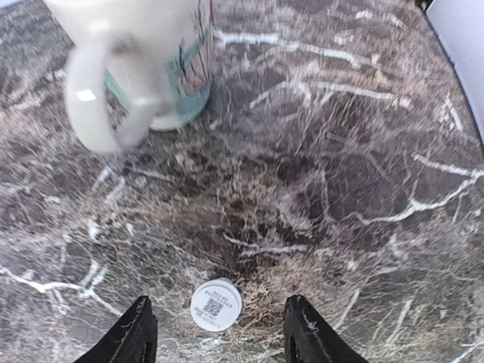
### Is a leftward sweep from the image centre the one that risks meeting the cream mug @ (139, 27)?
yes

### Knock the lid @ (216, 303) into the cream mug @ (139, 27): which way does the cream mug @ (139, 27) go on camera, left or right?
left

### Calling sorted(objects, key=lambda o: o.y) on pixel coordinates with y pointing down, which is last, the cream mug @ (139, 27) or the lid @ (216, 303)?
the lid

